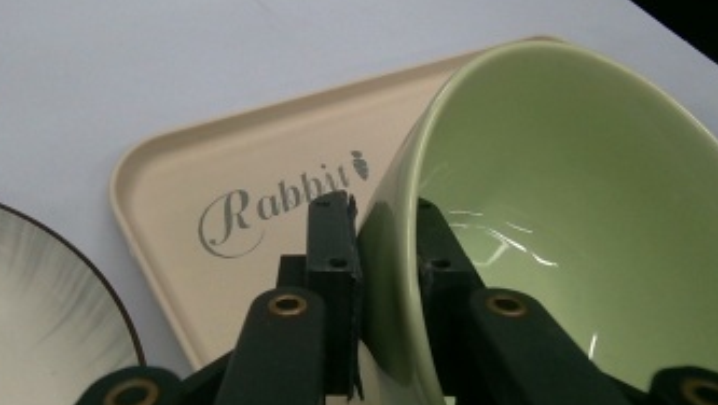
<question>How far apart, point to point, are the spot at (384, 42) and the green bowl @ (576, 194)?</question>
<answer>Roughly 22.9 centimetres</answer>
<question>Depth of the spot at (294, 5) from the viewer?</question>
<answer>Roughly 33.0 centimetres</answer>
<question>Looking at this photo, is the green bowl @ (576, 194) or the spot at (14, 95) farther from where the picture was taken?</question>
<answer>The spot at (14, 95)</answer>
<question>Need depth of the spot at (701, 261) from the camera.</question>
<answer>Roughly 12.9 centimetres</answer>
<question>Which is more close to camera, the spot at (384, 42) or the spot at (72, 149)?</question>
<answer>The spot at (72, 149)</answer>
